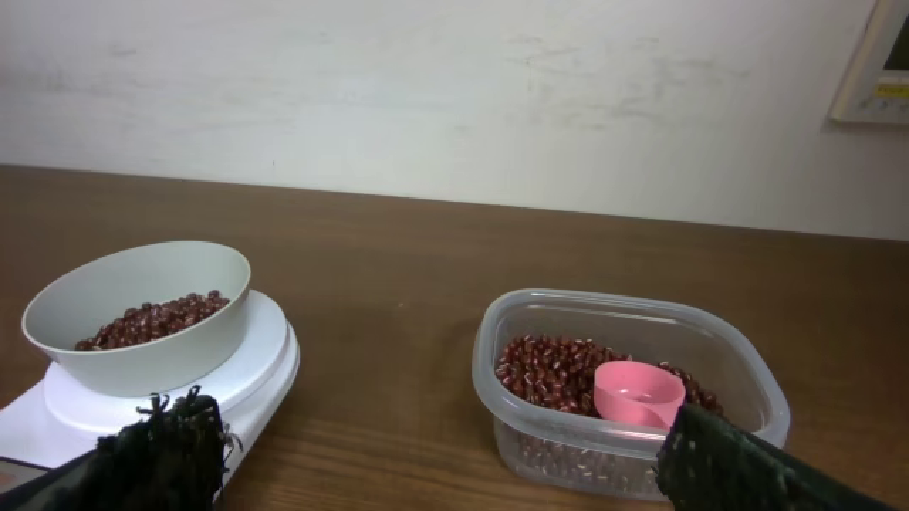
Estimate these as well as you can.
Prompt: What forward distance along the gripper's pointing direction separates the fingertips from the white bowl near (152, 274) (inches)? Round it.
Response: 9

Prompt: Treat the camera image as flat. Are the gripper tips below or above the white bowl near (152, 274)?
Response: Below.

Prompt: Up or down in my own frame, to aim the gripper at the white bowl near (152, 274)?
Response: down

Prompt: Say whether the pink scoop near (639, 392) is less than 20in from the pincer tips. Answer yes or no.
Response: Yes.

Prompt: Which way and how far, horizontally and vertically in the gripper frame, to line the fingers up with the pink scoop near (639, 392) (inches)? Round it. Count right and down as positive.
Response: [4, 4]

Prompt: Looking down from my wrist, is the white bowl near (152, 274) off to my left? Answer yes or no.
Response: Yes.

